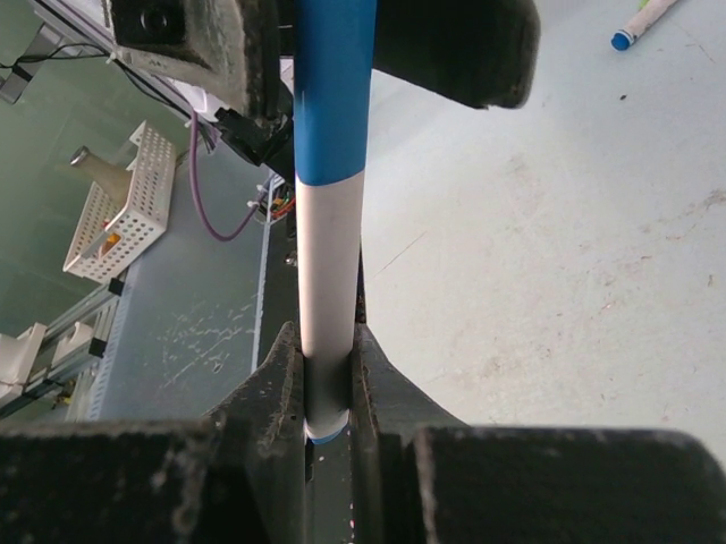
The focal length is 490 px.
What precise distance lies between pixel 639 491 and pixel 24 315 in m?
2.033

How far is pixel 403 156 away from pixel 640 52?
0.224 m

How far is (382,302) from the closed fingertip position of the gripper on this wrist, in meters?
0.298

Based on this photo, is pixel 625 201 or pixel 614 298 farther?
pixel 625 201

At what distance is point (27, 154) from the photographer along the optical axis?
1.373 m

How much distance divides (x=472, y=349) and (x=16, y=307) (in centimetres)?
180.1

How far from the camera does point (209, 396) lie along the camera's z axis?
1.764 ft

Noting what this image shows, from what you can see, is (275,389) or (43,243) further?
(43,243)

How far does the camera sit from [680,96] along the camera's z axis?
355mm

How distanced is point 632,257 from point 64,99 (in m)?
1.524

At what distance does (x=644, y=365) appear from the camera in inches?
11.44

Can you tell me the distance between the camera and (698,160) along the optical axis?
1.072ft

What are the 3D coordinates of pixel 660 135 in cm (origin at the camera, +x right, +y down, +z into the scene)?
(20.7, -9.5, 35.2)

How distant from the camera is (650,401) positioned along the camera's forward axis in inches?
11.05

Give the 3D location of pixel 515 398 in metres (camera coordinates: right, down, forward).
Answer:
(0.100, 0.083, 0.328)

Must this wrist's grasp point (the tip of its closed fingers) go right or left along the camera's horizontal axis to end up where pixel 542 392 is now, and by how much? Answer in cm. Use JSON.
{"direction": "right", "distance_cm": 12.5}

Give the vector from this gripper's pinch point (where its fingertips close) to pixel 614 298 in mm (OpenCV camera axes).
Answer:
(169, -1, 170)

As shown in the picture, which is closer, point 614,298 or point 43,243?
point 614,298

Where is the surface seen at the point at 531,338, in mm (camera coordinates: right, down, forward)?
(115, 45, 341)

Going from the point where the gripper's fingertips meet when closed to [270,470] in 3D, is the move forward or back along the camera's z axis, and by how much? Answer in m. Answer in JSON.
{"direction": "back", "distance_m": 0.101}

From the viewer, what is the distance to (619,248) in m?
0.332

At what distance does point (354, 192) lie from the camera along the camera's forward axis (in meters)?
0.091

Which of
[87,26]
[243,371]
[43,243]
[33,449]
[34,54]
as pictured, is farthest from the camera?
[43,243]

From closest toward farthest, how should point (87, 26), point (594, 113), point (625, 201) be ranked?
point (625, 201) < point (594, 113) < point (87, 26)

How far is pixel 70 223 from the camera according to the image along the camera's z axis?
1.534 metres

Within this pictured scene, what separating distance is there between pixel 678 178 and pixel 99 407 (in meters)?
0.748

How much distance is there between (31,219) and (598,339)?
5.529 ft
